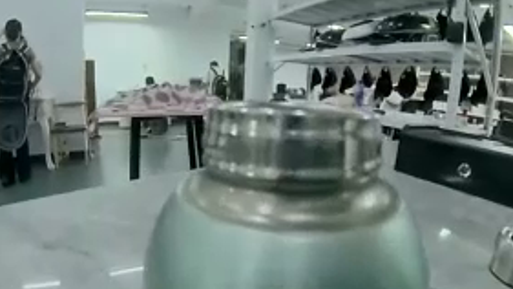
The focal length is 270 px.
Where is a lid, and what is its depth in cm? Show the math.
Location: (261, 145)
Edges: (291, 188), (295, 105)
Span in the image = sqrt((295 - 291)**2 + (188 - 105)**2) = 83 px
Actual span ~ 2.1 cm
Distance = focal length * actual span / span in the image = 270 * 2.1 / 83 = 6.8 cm
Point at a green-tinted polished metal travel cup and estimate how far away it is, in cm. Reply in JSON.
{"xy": [289, 278], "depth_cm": 6.5}
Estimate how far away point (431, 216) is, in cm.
28.4
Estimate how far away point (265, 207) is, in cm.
7.1
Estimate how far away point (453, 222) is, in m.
0.272
